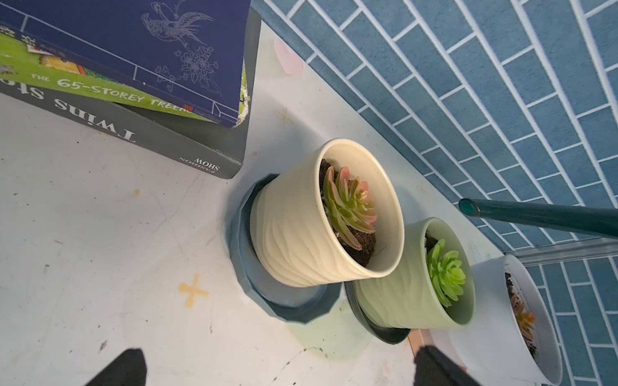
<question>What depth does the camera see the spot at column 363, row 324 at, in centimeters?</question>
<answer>32.0 centimeters, roughly.</answer>
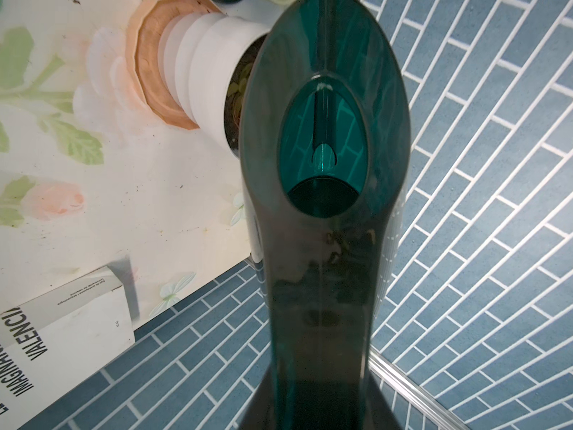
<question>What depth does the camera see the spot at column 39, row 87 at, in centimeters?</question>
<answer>23.2 centimeters, roughly.</answer>
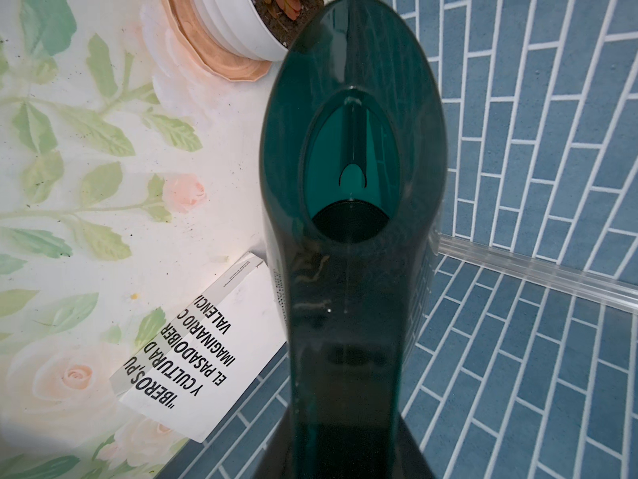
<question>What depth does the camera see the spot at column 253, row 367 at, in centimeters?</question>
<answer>44.2 centimeters, roughly.</answer>
